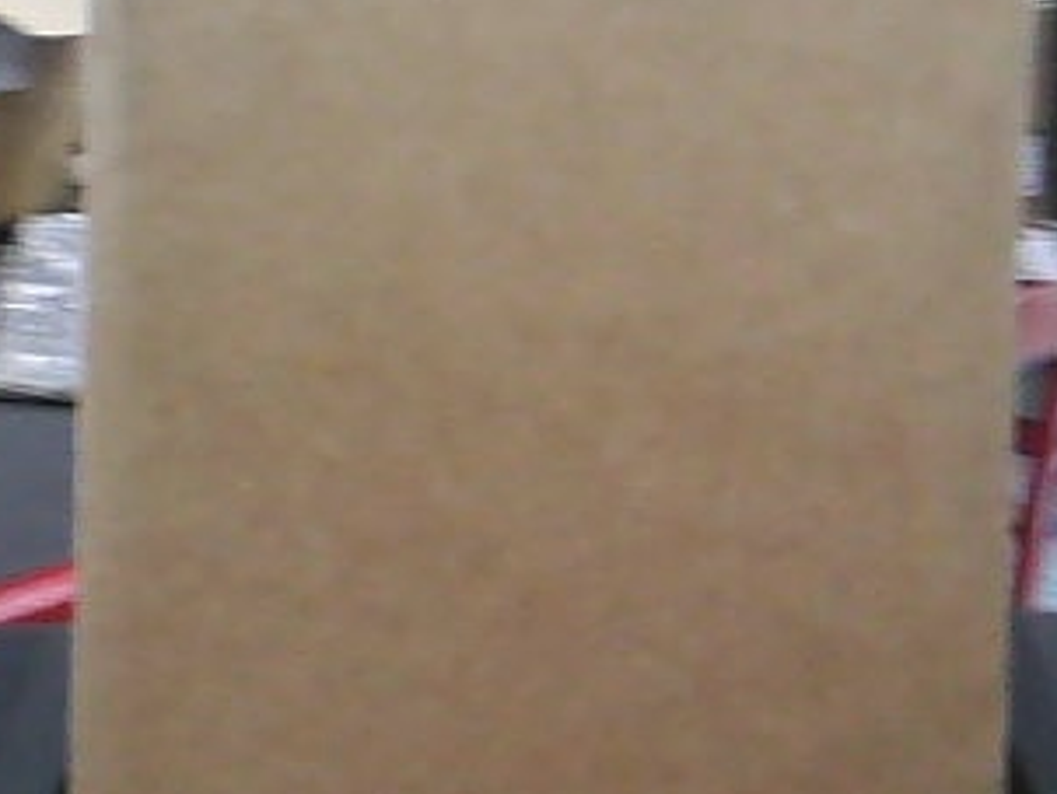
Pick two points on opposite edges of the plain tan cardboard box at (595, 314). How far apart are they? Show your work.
Physical size: about 4.9 cm
Opposite edges: (94, 307), (1011, 321)
Size in pixels = sqrt((1011 - 94)^2 + (321 - 307)^2) = 917 px
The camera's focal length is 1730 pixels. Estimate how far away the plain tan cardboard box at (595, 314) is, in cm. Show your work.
Distance = focal length * physical size / size in pixels = 1730 * 4.9 / 917 = 9.2 cm
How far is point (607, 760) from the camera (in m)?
0.090
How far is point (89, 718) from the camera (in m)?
0.089
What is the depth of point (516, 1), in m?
0.089
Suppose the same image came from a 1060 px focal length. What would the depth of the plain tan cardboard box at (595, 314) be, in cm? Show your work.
Distance = focal length * physical size / size in pixels = 1060 * 4.9 / 917 = 5.7 cm
